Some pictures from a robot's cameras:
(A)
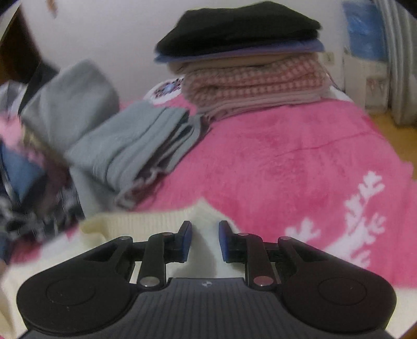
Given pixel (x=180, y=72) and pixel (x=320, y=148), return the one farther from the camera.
Pixel (x=180, y=72) is the more distant one.
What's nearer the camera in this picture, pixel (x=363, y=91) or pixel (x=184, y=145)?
Pixel (x=184, y=145), it seems.
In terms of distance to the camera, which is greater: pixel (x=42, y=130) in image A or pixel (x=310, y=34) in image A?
Pixel (x=42, y=130) in image A is deeper.
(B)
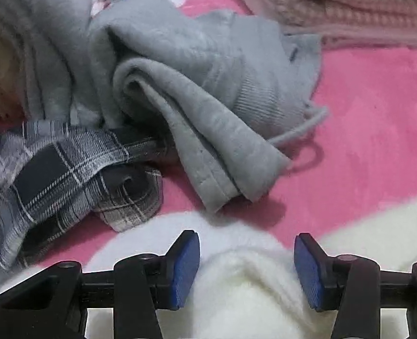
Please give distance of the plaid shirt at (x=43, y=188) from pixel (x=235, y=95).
116 mm
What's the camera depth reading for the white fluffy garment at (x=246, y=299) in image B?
Maybe 150 mm.
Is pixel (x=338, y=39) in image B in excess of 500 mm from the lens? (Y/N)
N
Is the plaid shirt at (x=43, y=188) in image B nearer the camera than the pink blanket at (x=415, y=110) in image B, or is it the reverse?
Should be the plaid shirt.
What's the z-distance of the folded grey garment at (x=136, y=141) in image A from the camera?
Close to 257 mm.
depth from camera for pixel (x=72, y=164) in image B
About 175 mm.
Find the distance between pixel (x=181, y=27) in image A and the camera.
232 mm, roughly.
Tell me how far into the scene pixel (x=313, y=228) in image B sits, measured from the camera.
Maybe 184 mm.
